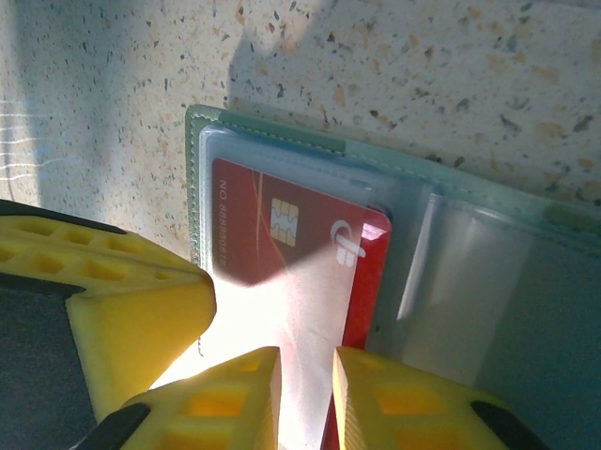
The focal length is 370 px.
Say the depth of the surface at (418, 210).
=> 0.072 m from the camera.
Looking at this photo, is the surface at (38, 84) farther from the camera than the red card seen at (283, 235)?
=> yes
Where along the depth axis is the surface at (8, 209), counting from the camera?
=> Approximately 0.106 m.
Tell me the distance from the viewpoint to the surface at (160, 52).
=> That's 0.132 m.
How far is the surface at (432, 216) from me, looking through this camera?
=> I'd say 0.071 m.
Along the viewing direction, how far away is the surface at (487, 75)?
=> About 0.065 m.
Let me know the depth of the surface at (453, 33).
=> It's 0.067 m away.
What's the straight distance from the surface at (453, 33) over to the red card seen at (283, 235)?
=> About 0.056 m.
